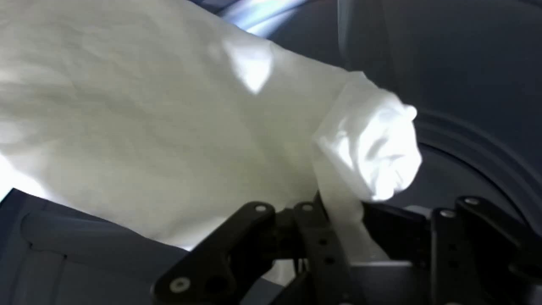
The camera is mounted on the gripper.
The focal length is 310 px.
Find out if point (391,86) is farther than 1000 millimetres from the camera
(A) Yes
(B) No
(B) No
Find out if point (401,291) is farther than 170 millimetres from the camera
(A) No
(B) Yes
(A) No
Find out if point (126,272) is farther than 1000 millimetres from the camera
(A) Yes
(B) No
(B) No
